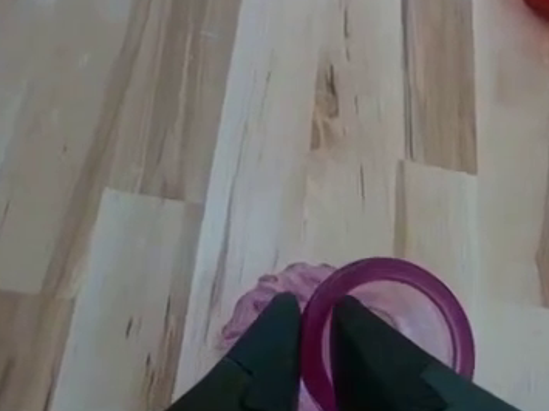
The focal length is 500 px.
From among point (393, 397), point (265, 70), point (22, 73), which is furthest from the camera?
point (265, 70)

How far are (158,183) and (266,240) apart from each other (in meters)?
0.054

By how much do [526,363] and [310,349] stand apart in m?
0.174

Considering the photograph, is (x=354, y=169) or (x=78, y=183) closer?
(x=78, y=183)

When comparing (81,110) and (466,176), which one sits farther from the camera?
(466,176)

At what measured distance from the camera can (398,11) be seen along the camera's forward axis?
0.285m

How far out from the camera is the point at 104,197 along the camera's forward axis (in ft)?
0.707

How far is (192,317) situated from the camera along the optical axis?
0.670ft

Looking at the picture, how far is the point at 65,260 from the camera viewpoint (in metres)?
0.203

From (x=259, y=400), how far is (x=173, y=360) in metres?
0.146

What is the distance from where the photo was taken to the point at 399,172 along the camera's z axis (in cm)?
24.7

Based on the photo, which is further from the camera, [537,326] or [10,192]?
[537,326]

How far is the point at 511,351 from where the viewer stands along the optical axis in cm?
22.5

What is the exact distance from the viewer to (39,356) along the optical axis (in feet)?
0.617

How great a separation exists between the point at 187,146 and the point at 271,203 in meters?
0.046

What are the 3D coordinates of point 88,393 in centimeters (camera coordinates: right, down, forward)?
(-7.1, 7.2, 18.7)

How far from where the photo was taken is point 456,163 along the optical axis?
256 mm

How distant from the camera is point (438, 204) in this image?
24.5 cm

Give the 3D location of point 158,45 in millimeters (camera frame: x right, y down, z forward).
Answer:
(-56, -78, 247)

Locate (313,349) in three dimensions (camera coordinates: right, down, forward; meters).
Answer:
(0.007, 0.028, 0.096)

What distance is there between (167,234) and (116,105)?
66 mm

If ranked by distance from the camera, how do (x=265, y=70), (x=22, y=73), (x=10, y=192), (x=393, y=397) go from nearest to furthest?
(x=393, y=397) < (x=10, y=192) < (x=22, y=73) < (x=265, y=70)

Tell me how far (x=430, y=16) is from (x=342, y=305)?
24.1cm
